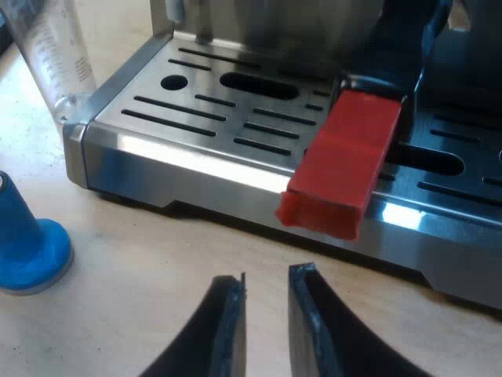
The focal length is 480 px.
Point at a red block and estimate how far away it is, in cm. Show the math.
Location: (341, 169)
Edge pixels: (310, 145), (379, 171)
Span in the image = √((379 − 310)² + (171 − 145)²) = 74 px
Physical span ≈ 2.1 cm
Depth = focal length × physical span / span in the image = 480 × 2.1 / 74 = 13.6 cm
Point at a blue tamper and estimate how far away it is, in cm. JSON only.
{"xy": [27, 243], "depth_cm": 27.7}
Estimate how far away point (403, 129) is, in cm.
15.8
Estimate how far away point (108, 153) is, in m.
0.299
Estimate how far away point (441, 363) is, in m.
0.255
